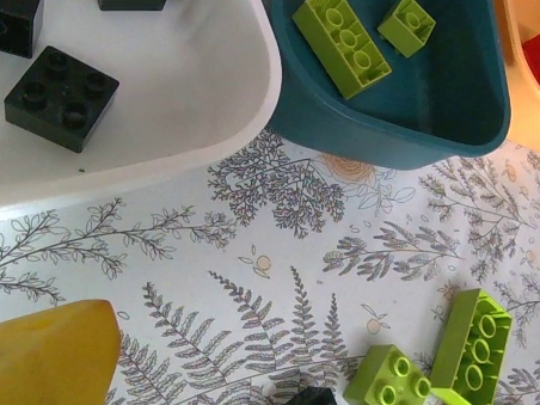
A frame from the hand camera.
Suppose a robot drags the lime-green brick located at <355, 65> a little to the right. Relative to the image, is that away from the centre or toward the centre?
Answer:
away from the centre
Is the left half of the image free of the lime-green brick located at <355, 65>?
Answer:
yes
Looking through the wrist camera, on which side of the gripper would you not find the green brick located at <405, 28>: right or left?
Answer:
left
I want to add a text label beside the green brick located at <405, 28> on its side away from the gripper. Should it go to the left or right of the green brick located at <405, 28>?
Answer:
right
